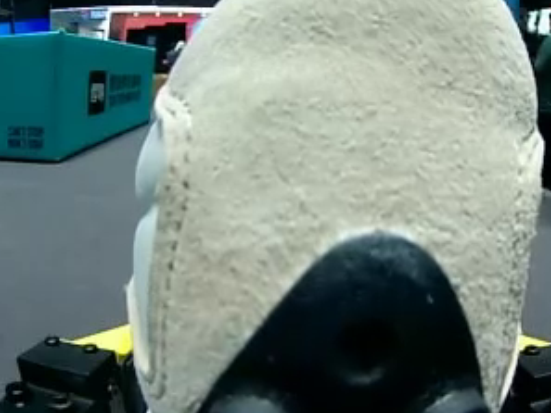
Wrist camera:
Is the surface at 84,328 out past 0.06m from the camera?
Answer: Yes
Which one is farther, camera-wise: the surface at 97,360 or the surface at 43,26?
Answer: surface at 43,26
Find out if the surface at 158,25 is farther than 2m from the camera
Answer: Yes
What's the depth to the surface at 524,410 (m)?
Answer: 0.060
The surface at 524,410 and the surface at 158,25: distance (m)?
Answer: 5.055
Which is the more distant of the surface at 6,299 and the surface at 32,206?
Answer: surface at 32,206
